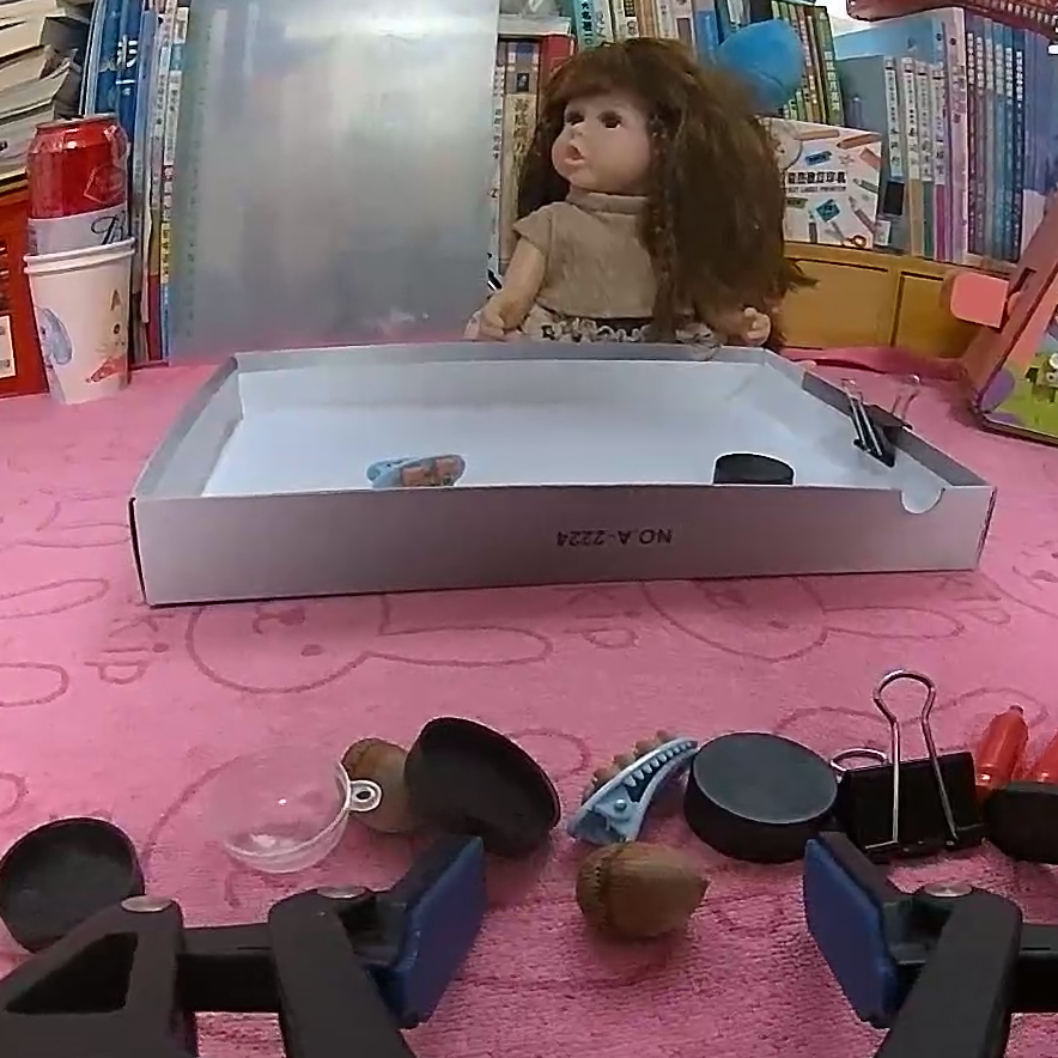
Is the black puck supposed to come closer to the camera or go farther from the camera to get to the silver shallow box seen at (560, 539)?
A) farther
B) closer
A) farther
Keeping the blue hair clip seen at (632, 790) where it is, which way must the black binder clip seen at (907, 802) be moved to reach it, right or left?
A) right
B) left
B) left
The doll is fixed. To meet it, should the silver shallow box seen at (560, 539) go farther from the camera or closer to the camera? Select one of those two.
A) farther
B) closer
A) farther
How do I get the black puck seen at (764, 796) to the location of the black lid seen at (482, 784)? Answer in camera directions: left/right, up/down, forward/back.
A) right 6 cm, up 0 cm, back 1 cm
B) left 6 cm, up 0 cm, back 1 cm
B) left 6 cm, up 0 cm, back 1 cm
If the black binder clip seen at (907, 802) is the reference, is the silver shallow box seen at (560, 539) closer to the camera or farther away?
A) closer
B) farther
B) farther
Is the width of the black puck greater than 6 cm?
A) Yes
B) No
B) No
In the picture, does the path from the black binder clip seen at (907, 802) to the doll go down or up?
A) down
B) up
B) up
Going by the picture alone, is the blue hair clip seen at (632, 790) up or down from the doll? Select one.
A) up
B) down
B) down
